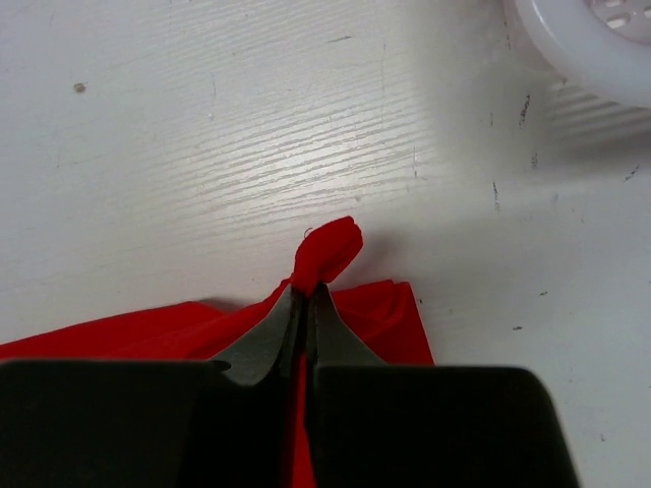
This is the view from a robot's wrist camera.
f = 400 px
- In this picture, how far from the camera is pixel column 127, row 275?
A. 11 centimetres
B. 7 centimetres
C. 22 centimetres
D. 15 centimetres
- C.
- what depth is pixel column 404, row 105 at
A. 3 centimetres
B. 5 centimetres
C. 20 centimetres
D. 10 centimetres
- C.
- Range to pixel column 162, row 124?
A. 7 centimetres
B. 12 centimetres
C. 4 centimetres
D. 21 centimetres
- D.
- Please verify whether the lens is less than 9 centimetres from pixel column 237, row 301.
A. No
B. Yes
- A.
